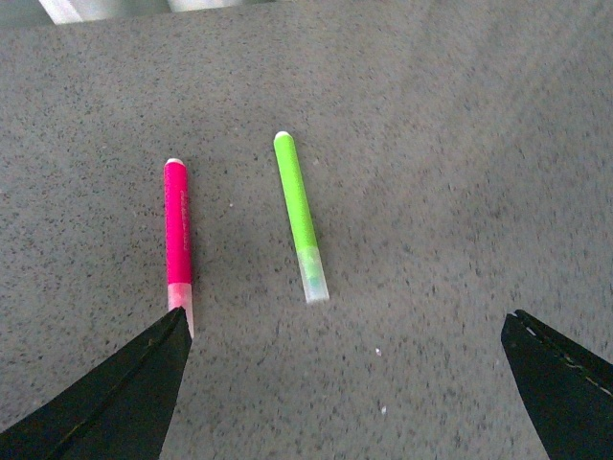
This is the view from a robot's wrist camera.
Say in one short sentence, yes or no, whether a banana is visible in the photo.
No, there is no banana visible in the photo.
So how far away from us is pixel (220, 155) in this picture? No need to be exact.
About 296 mm
how far apart pixel (370, 18) and the pink pen at (177, 230)
No need to be exact.
About 265 mm
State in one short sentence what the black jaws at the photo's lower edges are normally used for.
They are normally used for grasping and holding objects.
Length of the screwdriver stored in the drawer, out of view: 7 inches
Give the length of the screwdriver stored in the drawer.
7 inches
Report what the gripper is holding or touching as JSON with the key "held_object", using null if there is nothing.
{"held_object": null}
Depth of pixel (4, 270) from the viewer? No need to be exact.
About 260 mm
Of the two, the pink pen at (177, 230) and pixel (82, 132), which is closest to the camera?
The pink pen at (177, 230)
